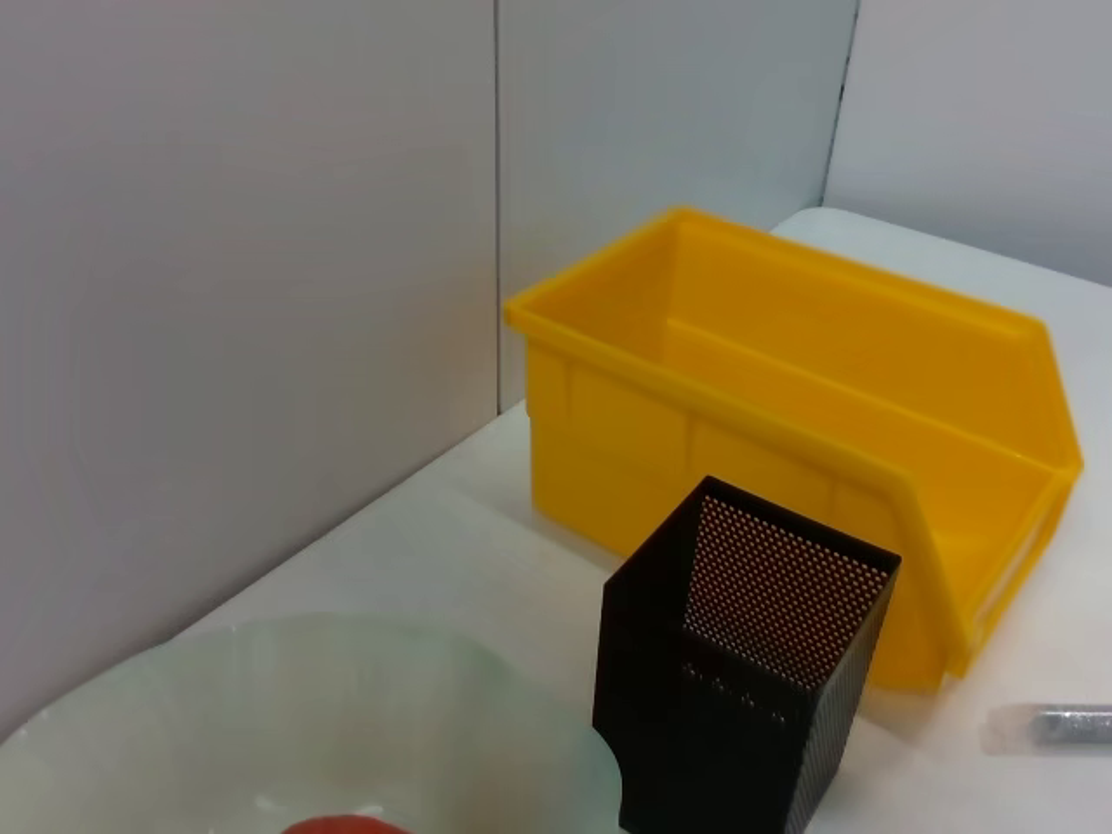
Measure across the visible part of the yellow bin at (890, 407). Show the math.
Real size ~ 25.2 cm
Edges: (533, 288), (1045, 546)
Size in the image = sqrt((1045 - 533)**2 + (546 - 288)**2) = 573 px
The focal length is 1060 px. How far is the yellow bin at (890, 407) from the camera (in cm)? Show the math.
Depth = focal length * real size / size in the image = 1060 * 25.2 / 573 = 46.6 cm
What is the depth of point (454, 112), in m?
0.472
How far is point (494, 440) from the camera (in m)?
0.571
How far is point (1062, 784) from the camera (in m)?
0.403
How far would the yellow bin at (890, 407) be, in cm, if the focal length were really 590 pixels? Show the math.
Depth = focal length * real size / size in the image = 590 * 25.2 / 573 = 25.9 cm
